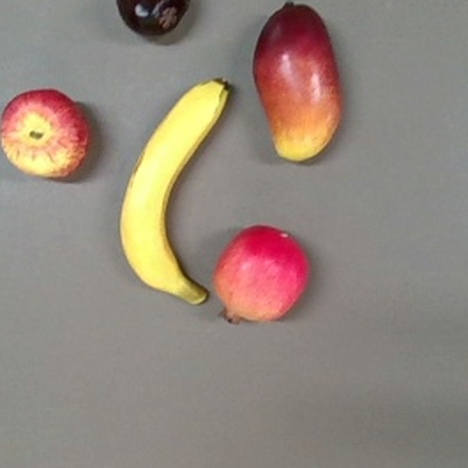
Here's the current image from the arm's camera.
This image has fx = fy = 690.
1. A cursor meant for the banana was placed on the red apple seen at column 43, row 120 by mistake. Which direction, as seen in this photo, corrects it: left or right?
right
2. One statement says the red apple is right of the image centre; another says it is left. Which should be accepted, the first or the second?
the second
